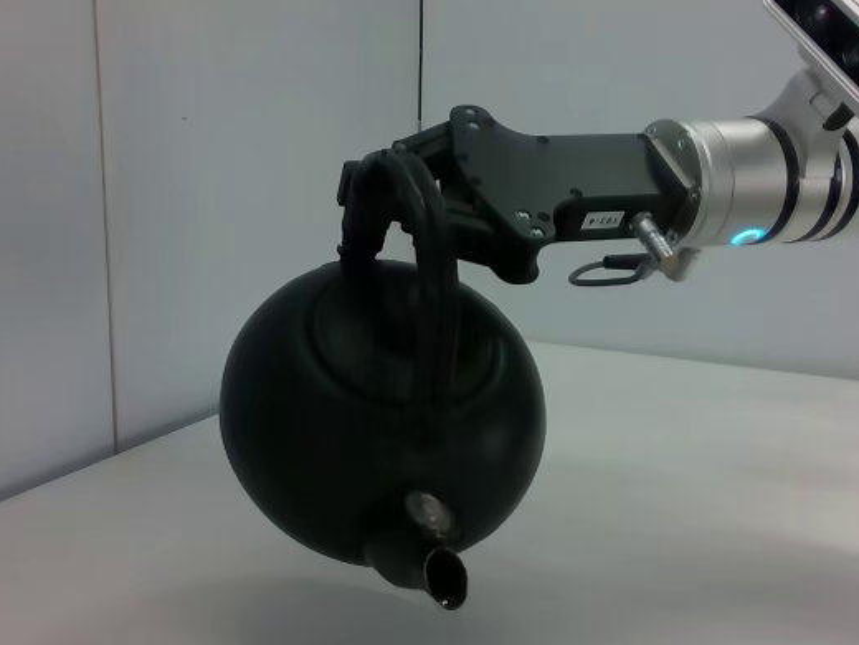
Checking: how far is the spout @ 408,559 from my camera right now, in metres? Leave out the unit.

0.32

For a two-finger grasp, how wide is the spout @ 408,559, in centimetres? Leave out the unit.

2

